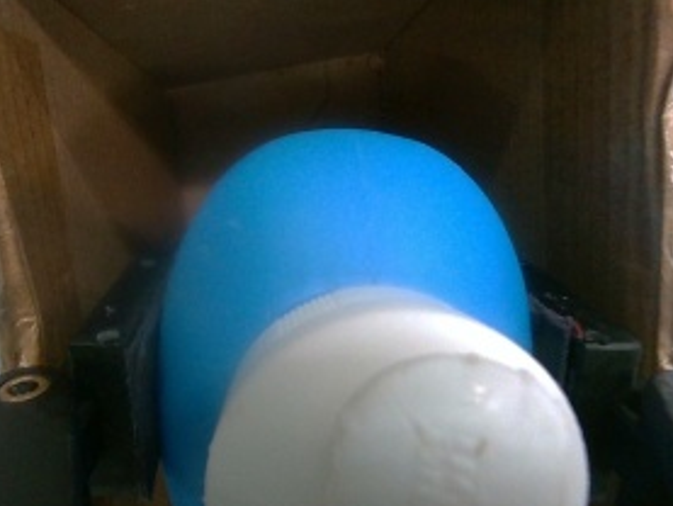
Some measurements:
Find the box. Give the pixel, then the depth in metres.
61,203, 0.084 meters
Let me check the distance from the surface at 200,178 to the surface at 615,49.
~0.180 meters
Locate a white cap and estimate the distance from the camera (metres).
397,429, 0.053 meters
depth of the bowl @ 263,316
I can't find the bowl in this picture.
